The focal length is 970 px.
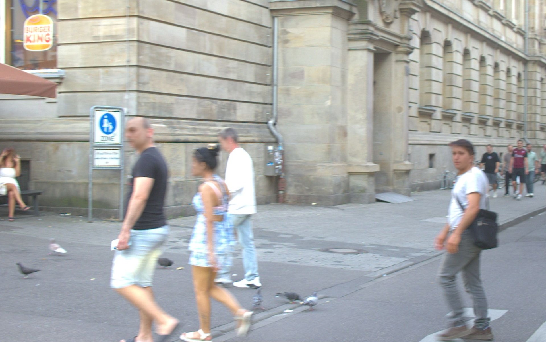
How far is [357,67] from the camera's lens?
24442 mm

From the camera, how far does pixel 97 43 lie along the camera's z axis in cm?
1863

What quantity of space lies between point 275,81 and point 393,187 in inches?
222

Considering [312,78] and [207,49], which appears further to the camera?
[312,78]

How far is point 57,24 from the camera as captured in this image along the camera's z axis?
19.8 meters

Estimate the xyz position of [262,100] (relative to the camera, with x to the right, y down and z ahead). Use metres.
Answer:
(-0.20, -1.57, 23.06)

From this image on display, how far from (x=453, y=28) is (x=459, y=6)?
4.05 feet

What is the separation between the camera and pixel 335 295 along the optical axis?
10862 millimetres

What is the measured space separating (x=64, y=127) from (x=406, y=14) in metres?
11.4

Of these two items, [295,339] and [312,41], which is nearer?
[295,339]

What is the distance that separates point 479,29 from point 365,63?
677 inches

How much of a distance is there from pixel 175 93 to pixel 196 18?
1.74 m

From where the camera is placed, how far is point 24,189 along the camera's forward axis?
16.9 meters

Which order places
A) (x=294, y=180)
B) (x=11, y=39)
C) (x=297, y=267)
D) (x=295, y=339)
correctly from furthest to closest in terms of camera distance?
(x=294, y=180)
(x=11, y=39)
(x=297, y=267)
(x=295, y=339)

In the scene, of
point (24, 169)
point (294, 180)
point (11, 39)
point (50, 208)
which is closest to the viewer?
point (24, 169)

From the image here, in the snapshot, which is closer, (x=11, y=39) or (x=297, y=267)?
(x=297, y=267)

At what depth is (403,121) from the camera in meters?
27.5

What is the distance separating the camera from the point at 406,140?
90.2ft

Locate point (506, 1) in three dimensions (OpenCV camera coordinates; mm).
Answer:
(11337, -7951, 46974)

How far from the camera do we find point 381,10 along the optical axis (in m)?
24.6

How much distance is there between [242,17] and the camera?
72.1 ft

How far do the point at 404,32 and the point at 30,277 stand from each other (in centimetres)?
1733

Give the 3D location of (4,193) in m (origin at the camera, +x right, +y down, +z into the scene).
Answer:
(-4.65, 0.44, 16.97)
